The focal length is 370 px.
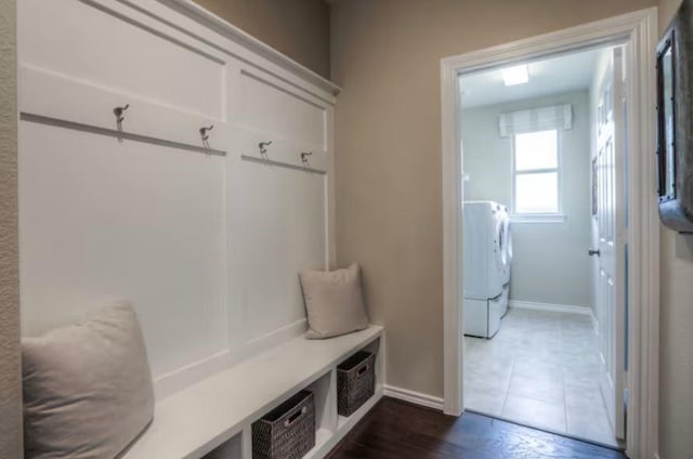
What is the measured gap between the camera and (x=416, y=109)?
228 centimetres

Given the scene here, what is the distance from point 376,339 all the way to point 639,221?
1533mm

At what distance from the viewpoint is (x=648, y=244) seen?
1694mm

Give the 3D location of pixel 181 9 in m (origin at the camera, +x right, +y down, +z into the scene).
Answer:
(-0.69, -0.92, 1.55)

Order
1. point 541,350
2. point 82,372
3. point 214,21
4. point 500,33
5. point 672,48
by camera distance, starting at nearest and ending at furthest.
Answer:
point 82,372
point 672,48
point 214,21
point 500,33
point 541,350

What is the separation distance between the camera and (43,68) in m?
1.17

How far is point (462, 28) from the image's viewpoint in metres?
2.13

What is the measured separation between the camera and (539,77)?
3.94 metres

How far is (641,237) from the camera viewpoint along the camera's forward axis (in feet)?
5.62

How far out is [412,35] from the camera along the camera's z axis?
7.52 feet

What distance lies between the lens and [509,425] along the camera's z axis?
6.75ft

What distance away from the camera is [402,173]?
7.67 ft

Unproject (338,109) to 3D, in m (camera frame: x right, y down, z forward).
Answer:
(-0.06, -0.83, 2.58)

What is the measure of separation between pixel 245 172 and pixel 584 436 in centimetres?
223

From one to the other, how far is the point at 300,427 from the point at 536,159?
14.5ft

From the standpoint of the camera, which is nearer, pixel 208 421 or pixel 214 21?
pixel 208 421

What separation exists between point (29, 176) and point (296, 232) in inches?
52.3

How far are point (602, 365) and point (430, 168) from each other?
188 cm

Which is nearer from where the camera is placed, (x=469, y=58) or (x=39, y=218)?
(x=39, y=218)

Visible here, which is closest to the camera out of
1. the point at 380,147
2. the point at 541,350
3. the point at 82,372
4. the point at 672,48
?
the point at 82,372

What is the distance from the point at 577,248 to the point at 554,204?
598 millimetres

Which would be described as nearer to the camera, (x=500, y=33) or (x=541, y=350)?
(x=500, y=33)

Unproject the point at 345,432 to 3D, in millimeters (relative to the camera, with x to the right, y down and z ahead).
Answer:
(-3, 1088, 1989)
